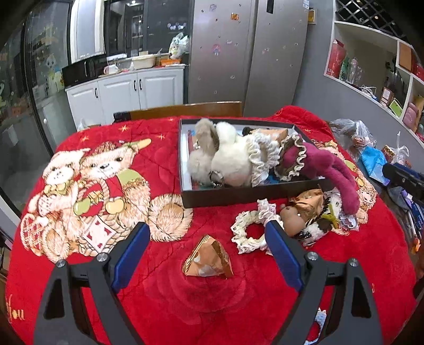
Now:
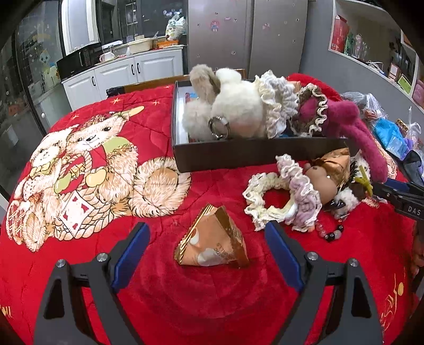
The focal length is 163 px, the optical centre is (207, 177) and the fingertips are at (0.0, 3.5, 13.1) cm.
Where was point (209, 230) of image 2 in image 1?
[206, 252]
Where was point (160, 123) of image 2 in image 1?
[166, 159]
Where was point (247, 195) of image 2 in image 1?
[234, 229]
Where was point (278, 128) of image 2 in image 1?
[261, 177]
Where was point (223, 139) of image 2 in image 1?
[219, 187]
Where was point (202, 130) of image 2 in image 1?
[202, 177]
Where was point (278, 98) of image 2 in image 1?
[264, 152]
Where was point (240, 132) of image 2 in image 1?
[231, 183]
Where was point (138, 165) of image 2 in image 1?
[151, 199]
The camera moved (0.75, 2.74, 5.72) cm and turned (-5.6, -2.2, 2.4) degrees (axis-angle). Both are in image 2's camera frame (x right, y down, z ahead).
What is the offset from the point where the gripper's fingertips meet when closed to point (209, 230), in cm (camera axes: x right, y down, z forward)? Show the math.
Same point in image 1: (206, 252)
Lens distortion: small
Without the rotation = (206, 252) rotated by (5.6, 2.2, -2.4) degrees = (215, 233)
Parallax in x = 215 - 209 = 6 px, too small to triangulate
Estimated depth ~ 9.8 cm
Right of the camera = (x - centre x) * depth / focal length = (209 - 207) * 9.8 / 163 = 0.1 cm
Down from the camera = (y - centre y) * depth / focal length = (230 - 177) * 9.8 / 163 = 3.2 cm
From the fingertips = (right, down, depth) - fingertips = (0.1, 3.2, 9.8) - (0.0, 3.5, 13.1) = (0.1, -0.3, -3.3) cm
Between the fingers? maybe
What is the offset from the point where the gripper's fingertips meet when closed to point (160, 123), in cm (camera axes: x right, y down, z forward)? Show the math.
Same point in image 1: (166, 159)
Lens distortion: too large to triangulate
Estimated depth ~ 24.1 cm
Right of the camera ~ -7.6 cm
Down from the camera ~ -8.7 cm
From the fingertips = (right, down, depth) - fingertips = (-7.6, -8.7, 24.1) - (0.0, 3.5, 13.1) = (-7.6, -12.2, 11.0) cm
Between the fingers? no
